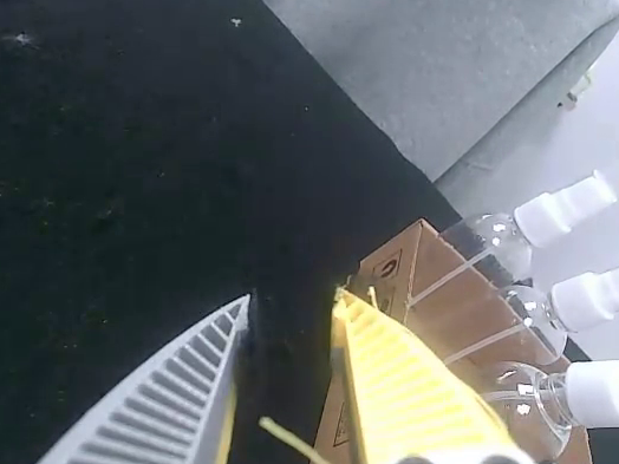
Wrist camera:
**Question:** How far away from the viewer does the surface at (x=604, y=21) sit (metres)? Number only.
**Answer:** 0.578

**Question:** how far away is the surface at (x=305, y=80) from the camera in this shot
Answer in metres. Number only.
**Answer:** 0.414

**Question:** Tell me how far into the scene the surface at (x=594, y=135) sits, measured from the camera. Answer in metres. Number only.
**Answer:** 1.595

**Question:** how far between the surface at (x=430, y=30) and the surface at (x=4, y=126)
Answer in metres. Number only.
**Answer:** 0.482

